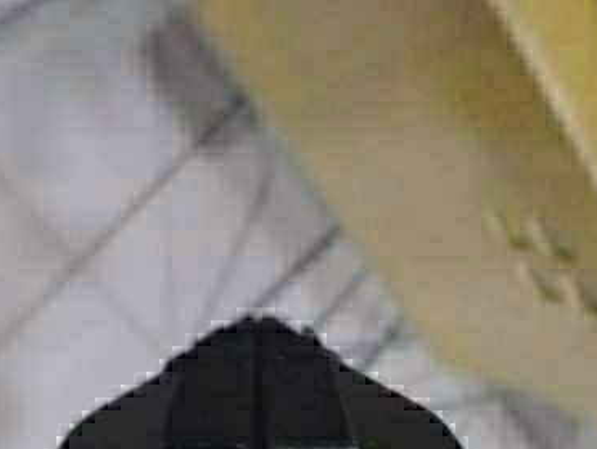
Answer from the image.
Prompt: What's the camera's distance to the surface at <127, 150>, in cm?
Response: About 119.5cm.

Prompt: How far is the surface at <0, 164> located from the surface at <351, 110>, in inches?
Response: About 22.3in.

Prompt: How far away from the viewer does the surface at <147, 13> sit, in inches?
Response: About 46.9in.

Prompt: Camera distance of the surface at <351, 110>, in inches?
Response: About 27.5in.

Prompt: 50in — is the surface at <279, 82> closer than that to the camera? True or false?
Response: True.

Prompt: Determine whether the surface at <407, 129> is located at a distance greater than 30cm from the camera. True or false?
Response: True.

